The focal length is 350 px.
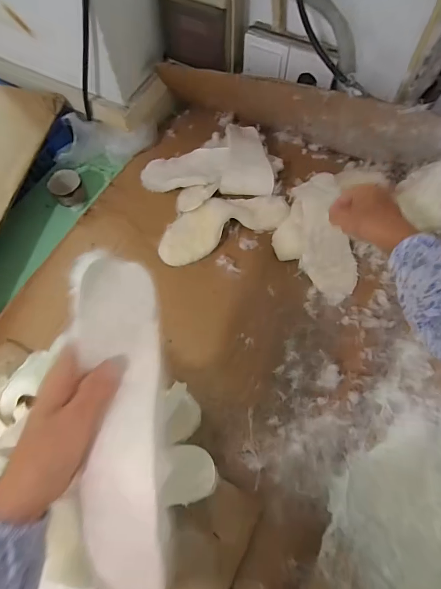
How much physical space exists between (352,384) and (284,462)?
14.9 cm

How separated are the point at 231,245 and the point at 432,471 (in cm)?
43.7

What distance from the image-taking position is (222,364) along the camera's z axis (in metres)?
0.53

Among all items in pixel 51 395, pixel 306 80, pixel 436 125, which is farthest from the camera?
pixel 306 80

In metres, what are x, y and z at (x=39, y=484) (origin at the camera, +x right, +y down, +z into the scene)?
(-0.122, 0.128, 0.232)

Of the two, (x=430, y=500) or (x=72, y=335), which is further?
(x=430, y=500)

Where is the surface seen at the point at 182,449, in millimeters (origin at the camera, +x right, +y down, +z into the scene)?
(-49, 197, 439)

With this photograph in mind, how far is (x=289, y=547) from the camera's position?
1.453 ft

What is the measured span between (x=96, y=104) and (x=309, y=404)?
2.181 feet

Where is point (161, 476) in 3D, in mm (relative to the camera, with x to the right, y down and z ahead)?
(-39, 120, 228)

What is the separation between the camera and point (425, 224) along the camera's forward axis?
563mm

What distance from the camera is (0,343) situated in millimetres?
568

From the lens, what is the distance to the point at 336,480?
0.43 metres

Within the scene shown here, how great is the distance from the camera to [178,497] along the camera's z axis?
0.42 meters

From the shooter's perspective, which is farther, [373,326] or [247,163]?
[247,163]

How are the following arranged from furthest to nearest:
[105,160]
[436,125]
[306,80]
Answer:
[105,160] > [306,80] > [436,125]

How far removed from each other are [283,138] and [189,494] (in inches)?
26.97

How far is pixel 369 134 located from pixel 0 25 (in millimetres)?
711

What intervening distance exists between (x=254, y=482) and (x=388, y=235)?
1.181 feet

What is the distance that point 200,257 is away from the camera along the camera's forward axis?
23.64 inches

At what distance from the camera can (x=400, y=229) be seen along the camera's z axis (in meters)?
0.39

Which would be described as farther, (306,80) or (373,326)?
(306,80)

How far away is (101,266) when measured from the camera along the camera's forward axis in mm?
300
